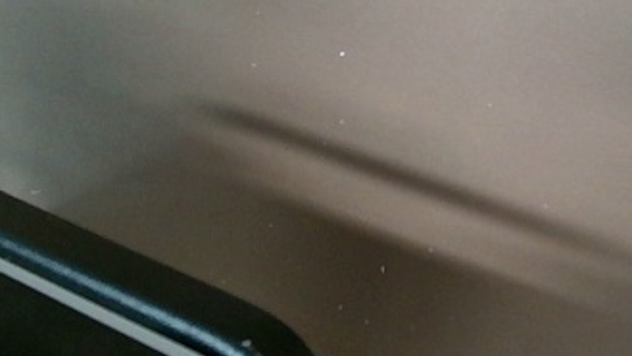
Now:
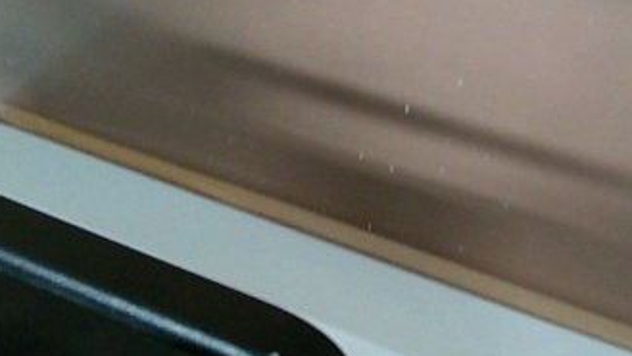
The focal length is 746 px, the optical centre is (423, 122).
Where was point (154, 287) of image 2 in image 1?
on the gripper
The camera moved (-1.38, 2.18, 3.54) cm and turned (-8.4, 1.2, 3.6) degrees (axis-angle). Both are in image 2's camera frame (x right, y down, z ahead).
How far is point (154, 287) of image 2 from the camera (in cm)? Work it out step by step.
Same point in image 1: it moves with the camera, so can't triangulate
Depth ≈ 14.5 cm
